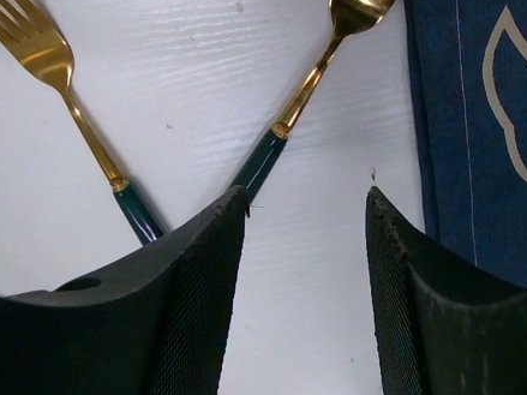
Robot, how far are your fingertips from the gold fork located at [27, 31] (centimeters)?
It measures 13.6 cm.
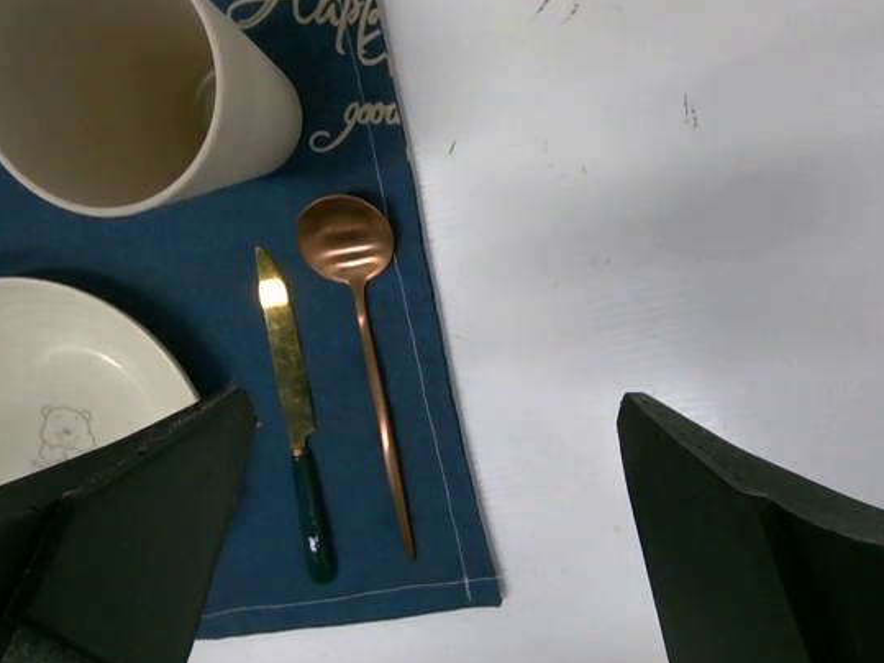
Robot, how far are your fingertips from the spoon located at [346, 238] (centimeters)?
It measures 18.6 cm.
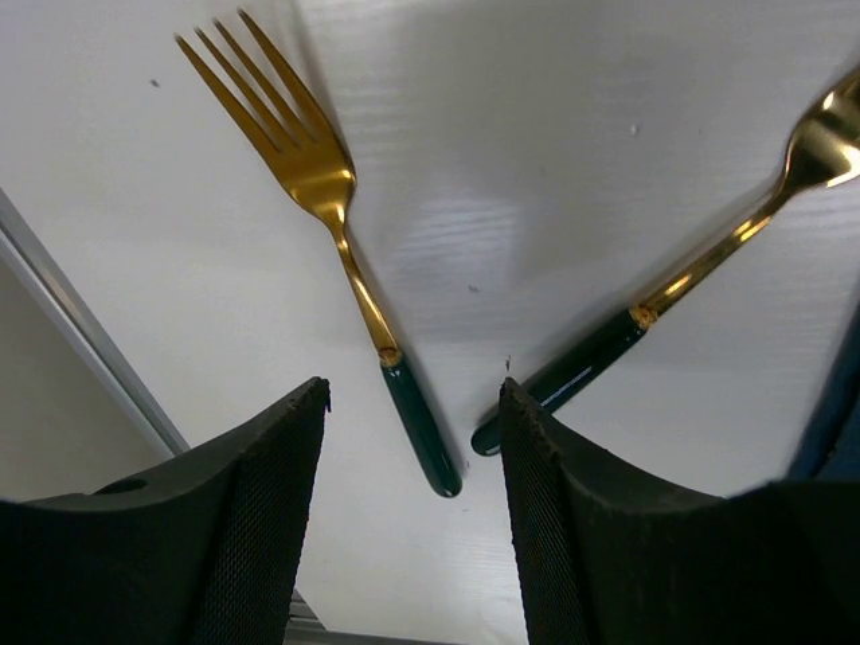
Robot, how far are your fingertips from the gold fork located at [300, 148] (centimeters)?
It measures 7.2 cm.
